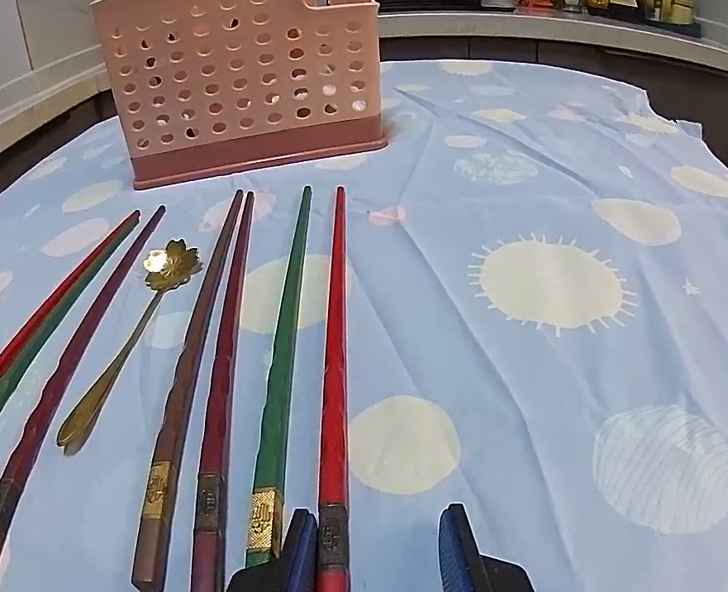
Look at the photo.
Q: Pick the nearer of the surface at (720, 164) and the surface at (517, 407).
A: surface at (517, 407)
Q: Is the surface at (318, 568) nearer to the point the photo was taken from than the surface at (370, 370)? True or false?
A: True.
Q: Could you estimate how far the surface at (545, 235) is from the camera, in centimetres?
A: 23.2
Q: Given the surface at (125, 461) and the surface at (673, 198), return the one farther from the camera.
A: surface at (673, 198)
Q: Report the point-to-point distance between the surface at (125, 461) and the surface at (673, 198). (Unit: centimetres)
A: 31.3
